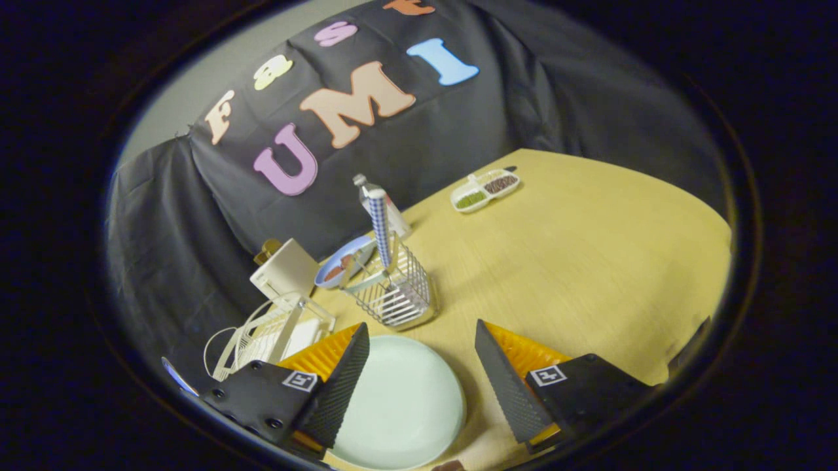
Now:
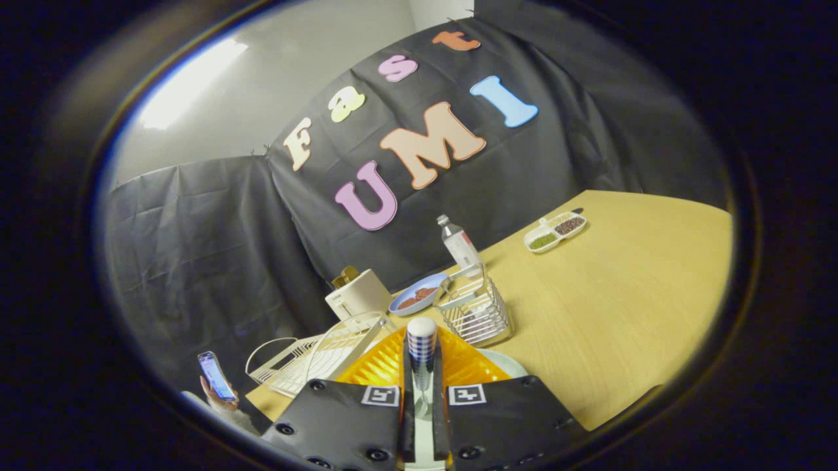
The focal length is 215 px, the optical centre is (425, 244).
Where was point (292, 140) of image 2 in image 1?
[213, 114]
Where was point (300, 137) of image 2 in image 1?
[221, 110]
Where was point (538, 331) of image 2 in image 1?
[467, 306]
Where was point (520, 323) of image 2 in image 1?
[446, 299]
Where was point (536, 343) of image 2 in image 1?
[464, 322]
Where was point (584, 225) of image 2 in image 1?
[517, 184]
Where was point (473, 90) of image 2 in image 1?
[410, 51]
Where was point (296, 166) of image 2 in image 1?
[215, 139]
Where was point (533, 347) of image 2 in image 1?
[460, 327]
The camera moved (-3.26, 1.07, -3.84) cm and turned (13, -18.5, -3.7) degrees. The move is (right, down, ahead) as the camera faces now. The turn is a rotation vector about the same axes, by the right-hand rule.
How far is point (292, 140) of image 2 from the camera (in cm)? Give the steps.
Match in image 1: (213, 114)
Lens distortion: too large to triangulate
Depth ~ 105.3 cm
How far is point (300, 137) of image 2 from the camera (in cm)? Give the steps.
Match in image 1: (221, 110)
Lens distortion: too large to triangulate
Depth ~ 102.9 cm
